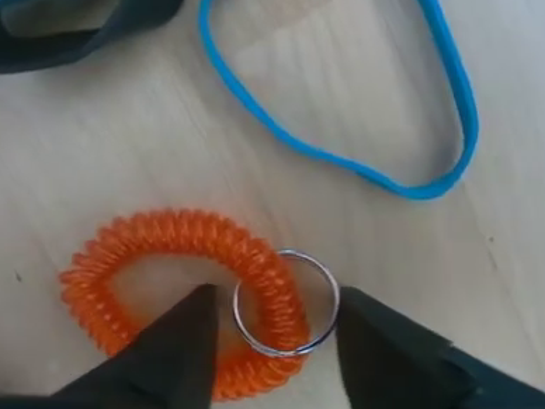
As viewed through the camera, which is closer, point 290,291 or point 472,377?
point 472,377

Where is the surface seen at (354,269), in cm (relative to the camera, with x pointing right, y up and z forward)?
(1.8, -1.5, 10.5)

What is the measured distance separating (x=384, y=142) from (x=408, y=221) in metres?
0.018

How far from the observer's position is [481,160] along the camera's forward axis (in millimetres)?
104

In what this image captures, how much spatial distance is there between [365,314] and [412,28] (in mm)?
60

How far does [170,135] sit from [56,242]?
3.6 centimetres

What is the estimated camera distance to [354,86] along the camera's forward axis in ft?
0.331

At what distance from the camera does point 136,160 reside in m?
0.099

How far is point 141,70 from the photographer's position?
0.097 m

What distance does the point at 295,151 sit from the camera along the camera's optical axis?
101 millimetres

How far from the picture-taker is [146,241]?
96 mm

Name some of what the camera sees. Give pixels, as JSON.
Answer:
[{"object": "metal ring", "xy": [287, 304]}]

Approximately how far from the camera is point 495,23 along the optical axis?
0.332 ft

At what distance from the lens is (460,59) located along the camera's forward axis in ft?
0.327

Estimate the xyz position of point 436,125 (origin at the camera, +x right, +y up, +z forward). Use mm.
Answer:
(35, 17, 103)

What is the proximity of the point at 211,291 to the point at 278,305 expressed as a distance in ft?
0.050
